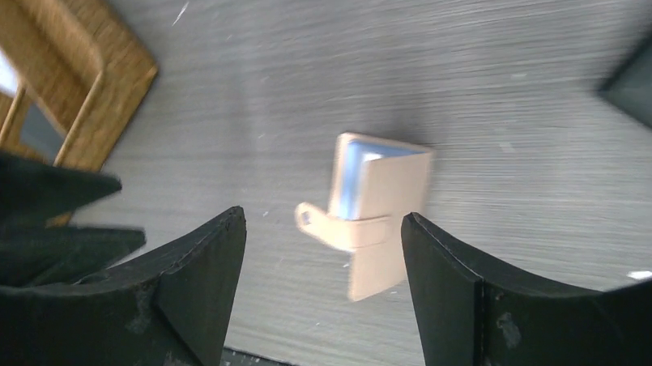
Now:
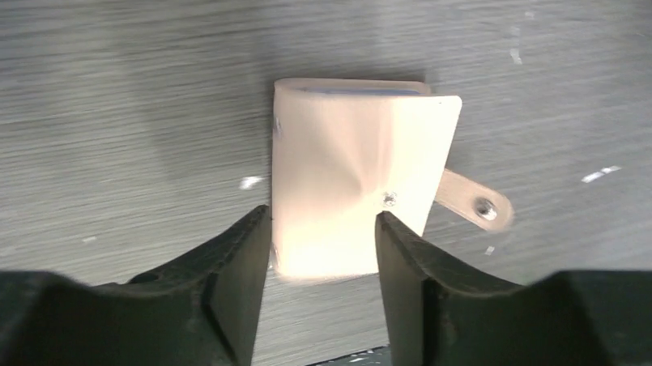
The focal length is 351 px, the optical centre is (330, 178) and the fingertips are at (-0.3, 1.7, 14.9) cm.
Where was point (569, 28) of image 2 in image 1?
[548, 132]
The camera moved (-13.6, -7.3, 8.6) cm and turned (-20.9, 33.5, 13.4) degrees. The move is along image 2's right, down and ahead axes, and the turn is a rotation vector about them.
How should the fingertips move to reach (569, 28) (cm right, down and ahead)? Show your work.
Match in image 1: (548, 132)
Lens distortion: small
Corrected for the turn = (548, 132) rotated by (20.9, -33.5, -13.4) degrees = (300, -21)
Disparity in x = 300 - 569 = -269 px
Pixels from centre = 300 - 330 = -30 px
Depth = (focal length * move right - pixels from centre * move ahead) / disparity = (351 * (-13.6) - (-30) * 8.6) / (-269) = (-4773.6 - (-258)) / (-269) = -4515.6 / (-269) = 16.8 cm
Right of the camera: about 11.6 cm
Down from the camera: about -7.3 cm
Offset = (right, down, depth) - fingertips = (11.6, -7.3, 16.8) - (-0.3, 1.7, 14.9) = (11.9, -9.0, 1.9) cm
Would the fingertips close on that exact spot? no
